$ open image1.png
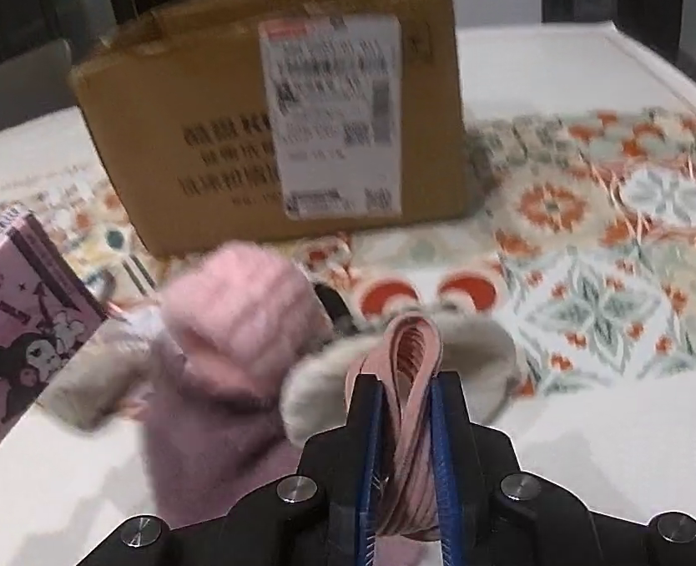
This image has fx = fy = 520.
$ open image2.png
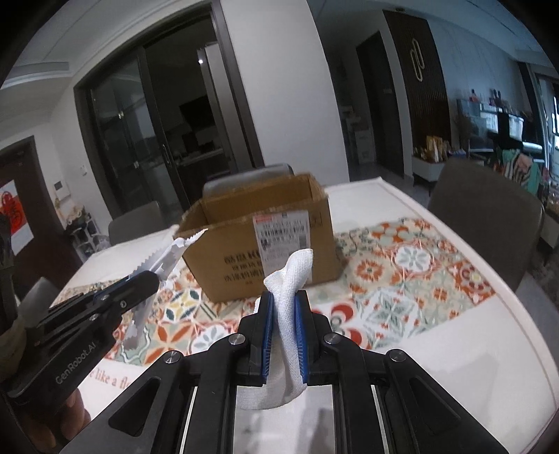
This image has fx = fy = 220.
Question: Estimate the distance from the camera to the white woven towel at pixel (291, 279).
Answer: 4.5 inches

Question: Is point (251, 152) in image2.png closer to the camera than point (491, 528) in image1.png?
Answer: no

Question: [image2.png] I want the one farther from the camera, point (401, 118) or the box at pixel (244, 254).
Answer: point (401, 118)

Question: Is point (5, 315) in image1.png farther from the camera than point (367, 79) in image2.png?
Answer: no

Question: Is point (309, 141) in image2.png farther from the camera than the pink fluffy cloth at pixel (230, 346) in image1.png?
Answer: yes

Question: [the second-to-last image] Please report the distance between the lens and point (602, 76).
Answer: 18.4 inches

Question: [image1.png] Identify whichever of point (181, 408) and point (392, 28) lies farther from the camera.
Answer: point (392, 28)

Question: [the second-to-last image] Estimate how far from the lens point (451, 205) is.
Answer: 12.5 inches

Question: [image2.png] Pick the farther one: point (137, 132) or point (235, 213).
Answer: point (137, 132)

